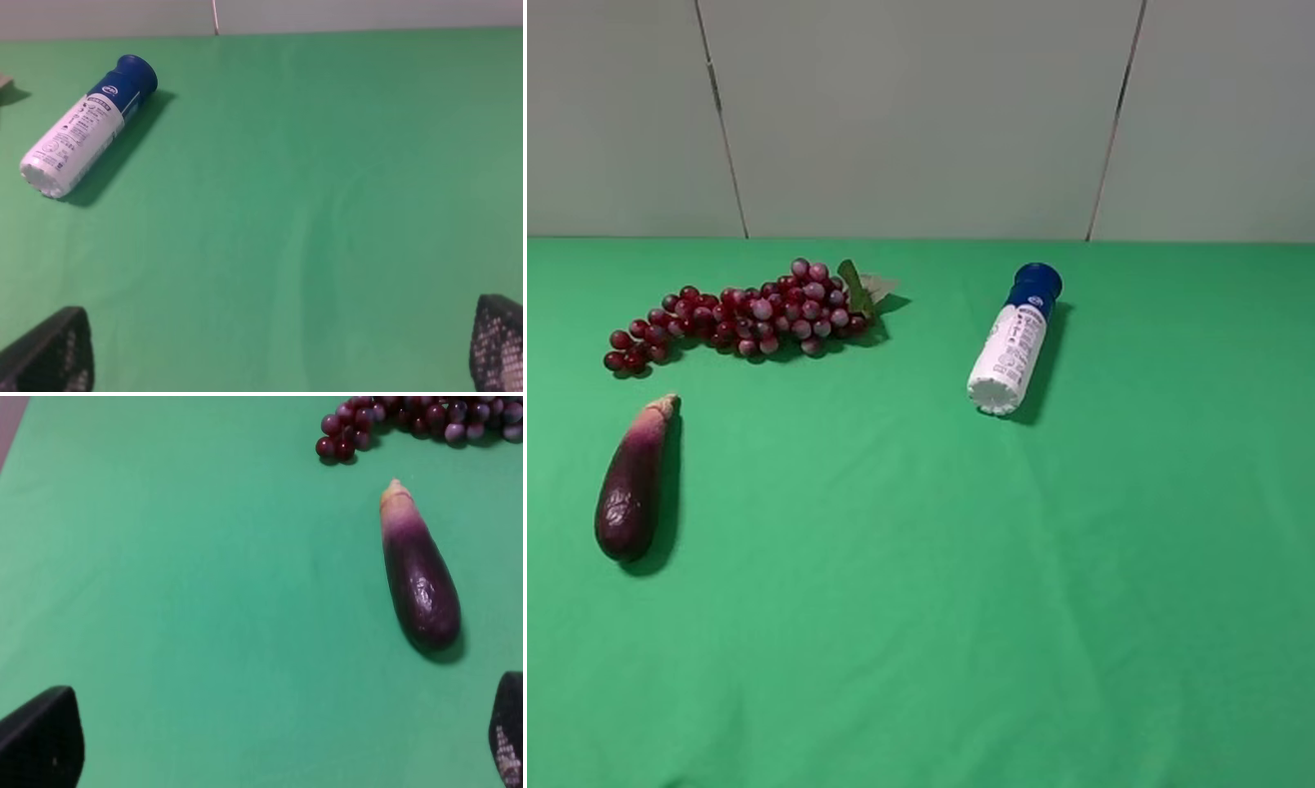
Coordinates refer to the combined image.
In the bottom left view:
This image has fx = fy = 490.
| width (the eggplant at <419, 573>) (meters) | 0.040 |
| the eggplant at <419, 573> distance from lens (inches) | 14.0 |
